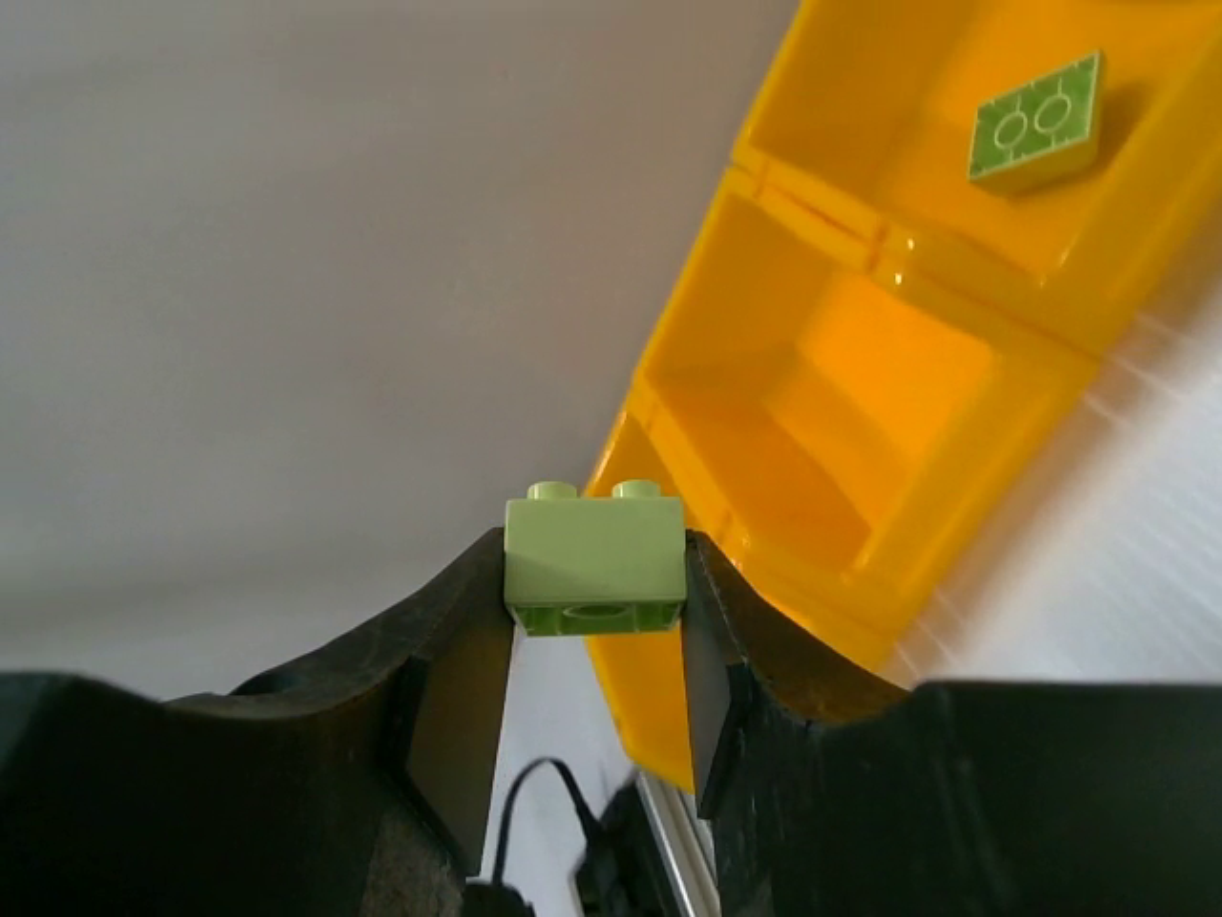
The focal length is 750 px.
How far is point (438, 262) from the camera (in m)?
0.450
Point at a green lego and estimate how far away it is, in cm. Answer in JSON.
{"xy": [592, 564], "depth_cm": 13.0}
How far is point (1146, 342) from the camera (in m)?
0.244
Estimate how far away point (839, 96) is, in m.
0.334
